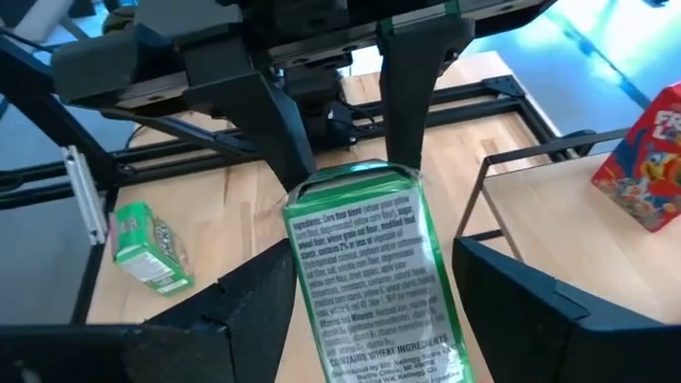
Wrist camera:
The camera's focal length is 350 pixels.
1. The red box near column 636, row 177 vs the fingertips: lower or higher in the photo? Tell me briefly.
In the photo, the red box near column 636, row 177 appears higher than the fingertips.
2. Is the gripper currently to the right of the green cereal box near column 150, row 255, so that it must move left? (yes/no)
yes
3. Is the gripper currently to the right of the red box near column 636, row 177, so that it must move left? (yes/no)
no
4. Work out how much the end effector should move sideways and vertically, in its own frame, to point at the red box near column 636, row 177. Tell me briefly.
You'd move 25.2 centimeters to the right and 4.1 centimeters down.
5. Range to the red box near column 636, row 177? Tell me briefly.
Estimated at 31.1 centimeters.
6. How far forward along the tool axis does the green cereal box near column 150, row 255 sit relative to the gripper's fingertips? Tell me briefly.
24.6 centimeters.
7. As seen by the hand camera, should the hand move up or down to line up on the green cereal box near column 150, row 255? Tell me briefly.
Down, in the image.
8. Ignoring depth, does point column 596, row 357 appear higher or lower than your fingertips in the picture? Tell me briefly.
In the picture, point column 596, row 357 appears lower than the fingertips.
